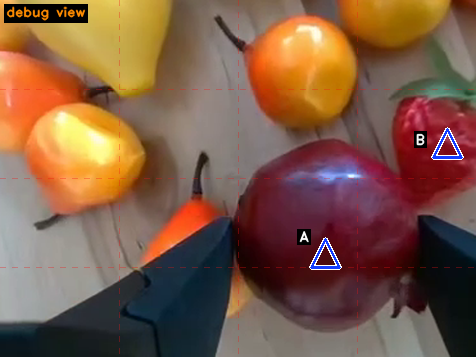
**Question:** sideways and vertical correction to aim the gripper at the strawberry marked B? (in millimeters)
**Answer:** 27 to the right; 24 up

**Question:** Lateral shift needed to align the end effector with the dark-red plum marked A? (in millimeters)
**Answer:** 4 to the left

